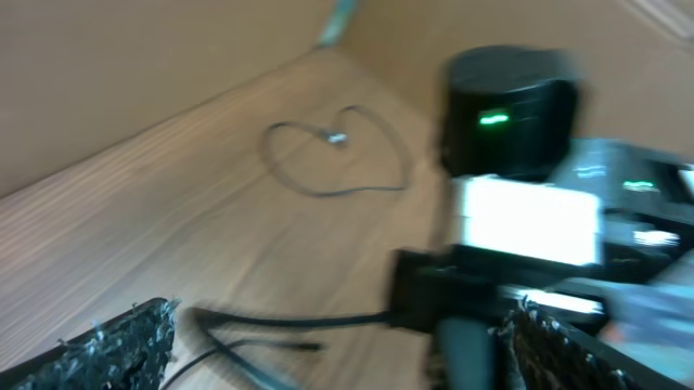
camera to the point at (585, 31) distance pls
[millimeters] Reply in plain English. 673 millimeters, roughly.
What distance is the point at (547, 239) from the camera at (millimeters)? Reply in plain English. Depth: 110 millimeters.
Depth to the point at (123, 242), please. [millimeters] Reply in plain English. Close to 427 millimeters.
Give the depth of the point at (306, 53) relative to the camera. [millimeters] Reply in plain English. It's about 853 millimeters away.
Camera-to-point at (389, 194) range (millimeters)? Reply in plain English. It's about 688 millimeters away.
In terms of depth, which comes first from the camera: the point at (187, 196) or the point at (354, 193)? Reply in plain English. The point at (187, 196), by the look of it.
